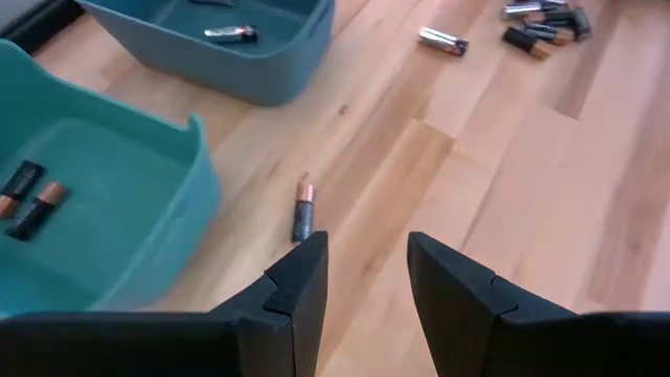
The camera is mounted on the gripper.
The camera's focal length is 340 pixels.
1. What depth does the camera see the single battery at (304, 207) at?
The depth is 0.268 m.
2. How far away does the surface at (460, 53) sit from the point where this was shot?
Its depth is about 0.338 m.
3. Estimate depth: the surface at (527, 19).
The depth is 0.352 m.
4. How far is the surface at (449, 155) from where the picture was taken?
Maybe 0.297 m.
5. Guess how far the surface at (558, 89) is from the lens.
Roughly 0.327 m from the viewpoint.
